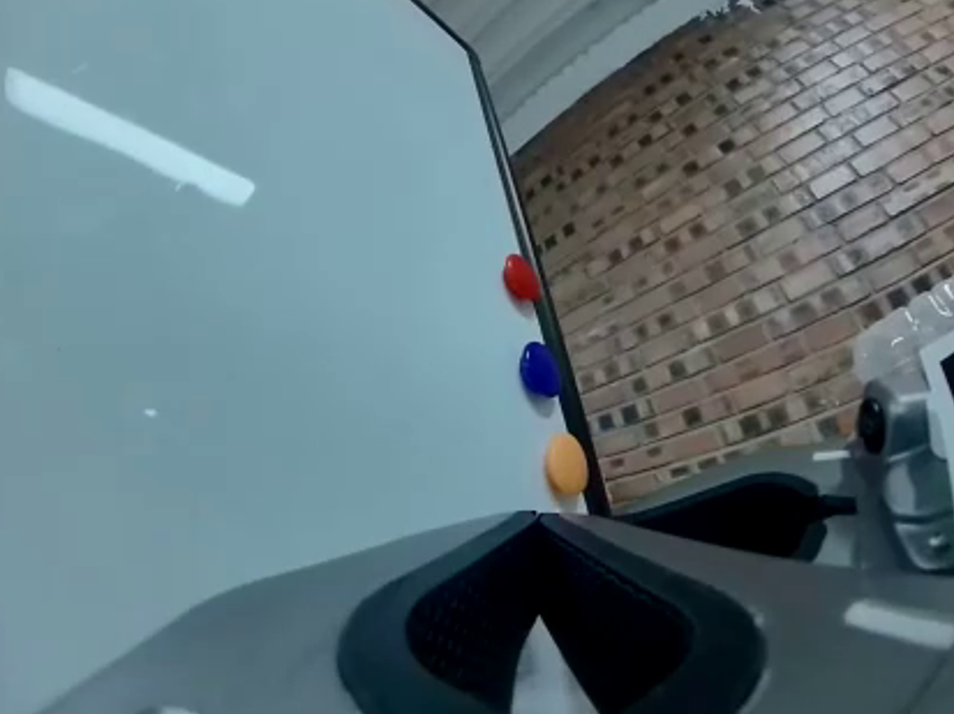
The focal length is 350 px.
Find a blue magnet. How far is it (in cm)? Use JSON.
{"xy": [539, 370], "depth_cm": 16.7}
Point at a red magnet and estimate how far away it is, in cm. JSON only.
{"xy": [518, 276], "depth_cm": 18.8}
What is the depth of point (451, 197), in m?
0.180
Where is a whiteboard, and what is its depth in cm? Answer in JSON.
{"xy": [236, 387], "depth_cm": 6.7}
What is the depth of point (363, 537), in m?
0.097
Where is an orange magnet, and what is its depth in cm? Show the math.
Pixel: (564, 465)
Opposite edges: (567, 435), (567, 495)
Span in pixels = 495 − 435 = 60 px
Real span ≈ 2.8 cm
Distance from the camera = focal length × real span ÷ span in pixels = 350 × 2.8 ÷ 60 = 16.3 cm
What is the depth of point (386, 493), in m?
0.107
